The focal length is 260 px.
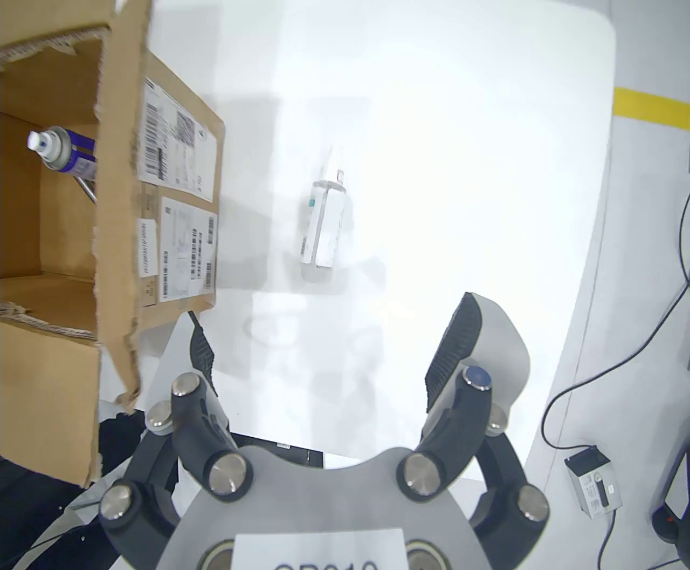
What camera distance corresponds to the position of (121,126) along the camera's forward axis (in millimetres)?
165

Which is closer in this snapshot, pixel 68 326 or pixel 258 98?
pixel 68 326

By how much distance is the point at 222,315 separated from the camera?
0.355 metres

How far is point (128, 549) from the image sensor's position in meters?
0.054

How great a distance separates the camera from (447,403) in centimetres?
7.1

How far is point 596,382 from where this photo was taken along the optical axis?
856 millimetres

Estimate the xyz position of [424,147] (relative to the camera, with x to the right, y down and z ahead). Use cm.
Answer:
(9.9, -15.5, 30.0)

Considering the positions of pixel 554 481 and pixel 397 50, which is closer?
pixel 397 50

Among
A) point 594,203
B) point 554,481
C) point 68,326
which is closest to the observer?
point 68,326

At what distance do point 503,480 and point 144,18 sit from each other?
0.303 meters

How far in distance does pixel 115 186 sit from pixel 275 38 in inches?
10.98

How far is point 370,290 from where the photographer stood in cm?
32.8

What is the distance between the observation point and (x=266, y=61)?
1.011ft

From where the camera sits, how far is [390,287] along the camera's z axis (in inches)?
12.81

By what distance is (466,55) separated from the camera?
0.929ft

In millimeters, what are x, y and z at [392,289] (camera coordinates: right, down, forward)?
(64, 11, 325)

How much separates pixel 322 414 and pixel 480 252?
29.2 cm

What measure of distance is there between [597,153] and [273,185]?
0.387 m

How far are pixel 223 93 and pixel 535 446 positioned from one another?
4.367 feet

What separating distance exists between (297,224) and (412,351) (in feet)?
0.705

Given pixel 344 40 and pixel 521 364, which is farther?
pixel 344 40

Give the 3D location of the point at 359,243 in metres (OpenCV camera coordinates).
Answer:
(0.024, -0.045, 0.322)

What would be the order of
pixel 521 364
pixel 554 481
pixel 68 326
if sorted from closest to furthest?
pixel 521 364
pixel 68 326
pixel 554 481
